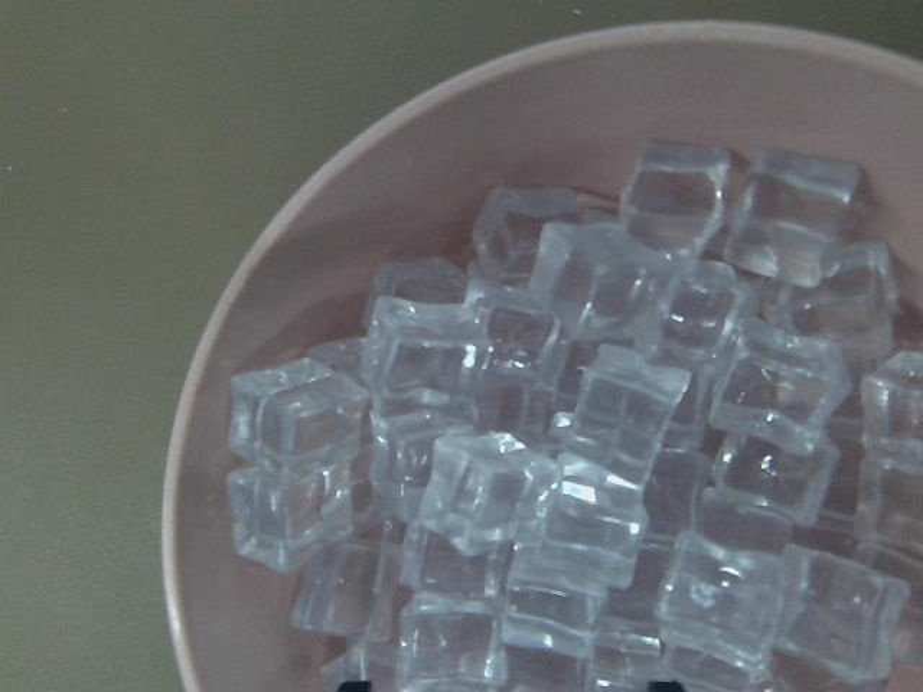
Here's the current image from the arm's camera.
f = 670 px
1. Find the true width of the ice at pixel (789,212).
Approximately 2.3 cm.
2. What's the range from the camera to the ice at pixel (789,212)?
Approximately 15.2 cm.
